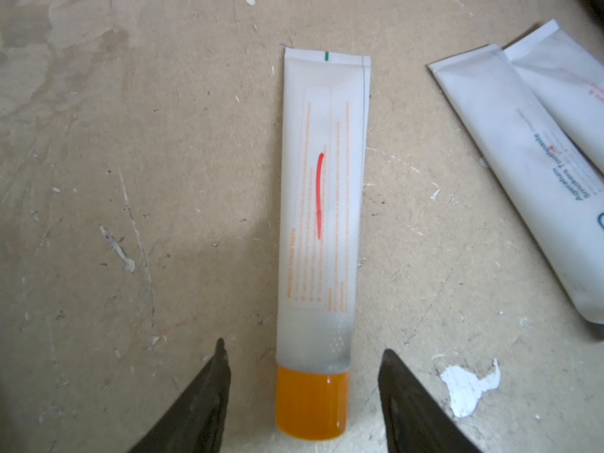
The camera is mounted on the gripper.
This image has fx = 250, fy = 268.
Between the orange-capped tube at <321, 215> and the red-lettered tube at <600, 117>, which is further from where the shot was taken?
That would be the red-lettered tube.
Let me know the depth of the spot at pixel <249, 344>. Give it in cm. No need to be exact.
Estimated at 12 cm.
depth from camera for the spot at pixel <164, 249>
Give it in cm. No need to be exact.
I'd estimate 12 cm.
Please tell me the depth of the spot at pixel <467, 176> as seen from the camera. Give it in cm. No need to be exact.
About 14 cm.
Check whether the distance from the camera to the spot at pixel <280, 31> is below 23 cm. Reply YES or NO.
YES.
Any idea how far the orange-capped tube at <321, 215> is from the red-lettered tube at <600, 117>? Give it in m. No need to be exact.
It's about 0.17 m.
